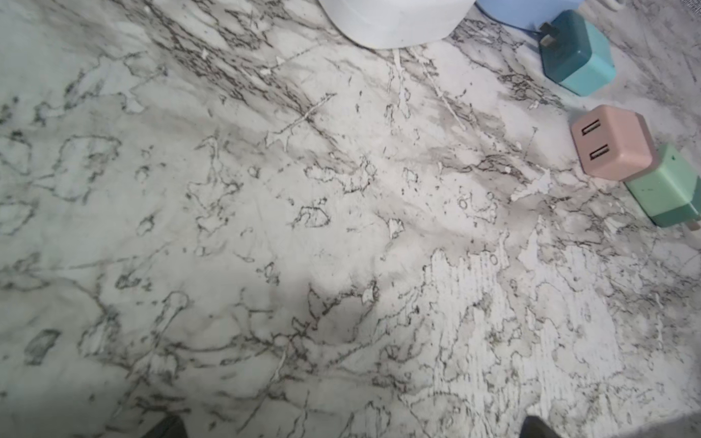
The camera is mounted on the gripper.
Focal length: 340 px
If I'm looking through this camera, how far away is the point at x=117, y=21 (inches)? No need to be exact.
5
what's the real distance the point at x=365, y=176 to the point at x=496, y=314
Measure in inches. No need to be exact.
3
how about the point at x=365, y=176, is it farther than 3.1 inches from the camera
Yes
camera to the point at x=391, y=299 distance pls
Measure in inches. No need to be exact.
6
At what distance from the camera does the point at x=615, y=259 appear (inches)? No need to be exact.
9
